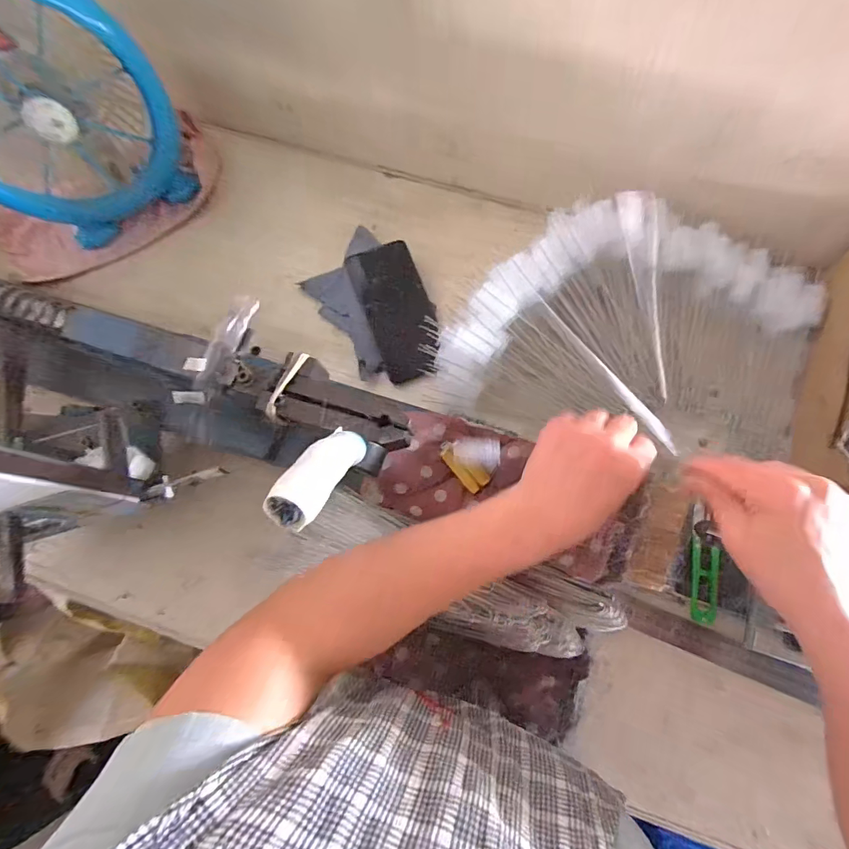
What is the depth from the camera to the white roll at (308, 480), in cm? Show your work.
Edges: (351, 431), (277, 524)
Actual size across the line of sight ≈ 7.1 cm
Size in pixels = √((351 - 277)² + (524 - 431)²) = 119 px
Focal length ≈ 440 px
Depth = focal length · actual size / size in pixels = 440 · 7.1 / 119 = 26.3 cm
